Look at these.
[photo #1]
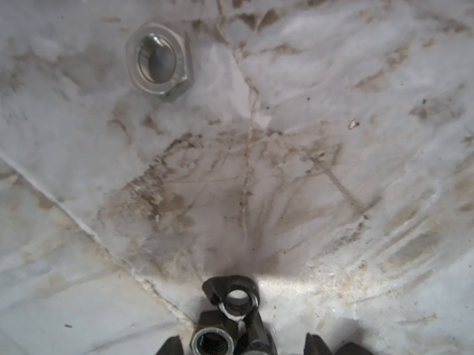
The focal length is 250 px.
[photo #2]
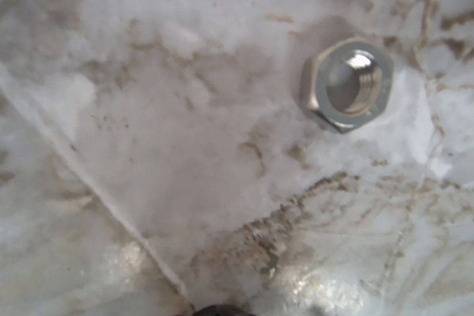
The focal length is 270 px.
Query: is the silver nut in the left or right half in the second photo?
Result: Right
